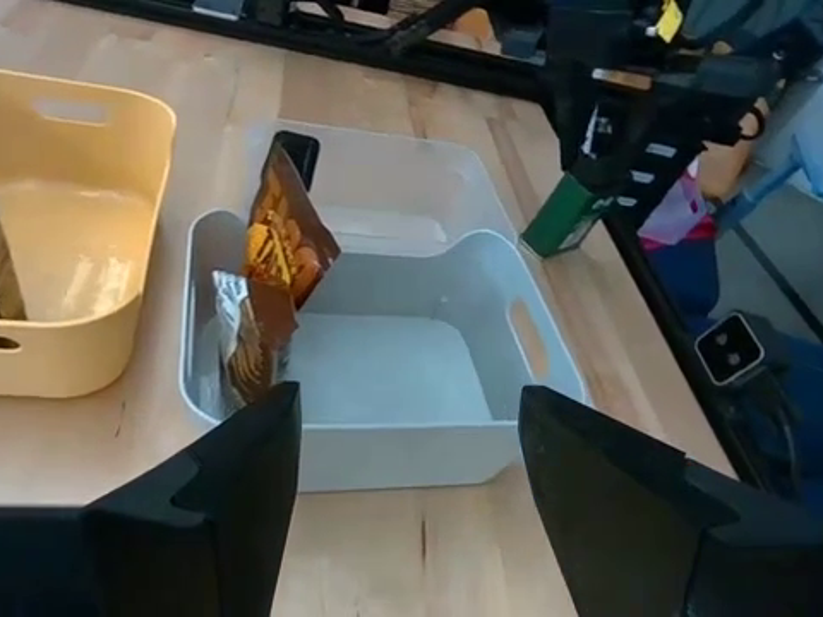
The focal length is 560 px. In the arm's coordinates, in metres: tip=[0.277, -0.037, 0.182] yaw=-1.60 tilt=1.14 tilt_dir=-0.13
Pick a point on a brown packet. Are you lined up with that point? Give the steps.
Brown packet: at (278, 257)
Spot straight below the gripper: below the picture
Error right in the picture: about -0.025 m
Error up in the picture: about 0.153 m
Picture right, in the arm's axes = (cos(yaw), sin(yaw)) = (cos(-1.60), sin(-1.60)) = (-0.029, -1.000)
Picture up, in the arm's axes = (-sin(yaw), cos(yaw)) = (1.000, -0.029)
Move = error right * picture right + error up * picture up = -0.025 * (-0.029, -1.000) + 0.153 * (1.000, -0.029) = (0.154, 0.021) m
New position = tip + move = (0.277, -0.037) + (0.154, 0.021) = (0.431, -0.016) m
Distance to move = sqrt(0.154^2 + 0.021^2) = 0.155 m
Lined up (within 0.02 m)? 0.155 >= 0.02, so no
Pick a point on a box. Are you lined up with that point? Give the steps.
Box: at (568, 209)
Spot straight below the gripper: below the picture
Error right in the picture: about 0.200 m
Error up in the picture: about 0.314 m
Picture right, in the arm's axes = (cos(yaw), sin(yaw)) = (cos(-1.60), sin(-1.60)) = (-0.029, -1.000)
Picture up, in the arm's axes = (-sin(yaw), cos(yaw)) = (1.000, -0.029)
Move = error right * picture right + error up * picture up = 0.200 * (-0.029, -1.000) + 0.314 * (1.000, -0.029) = (0.308, -0.209) m
New position = tip + move = (0.277, -0.037) + (0.308, -0.209) = (0.585, -0.246) m
Distance to move = sqrt(0.308^2 + (-0.209)^2) = 0.372 m
Lined up (within 0.02 m)? 0.372 >= 0.02, so no
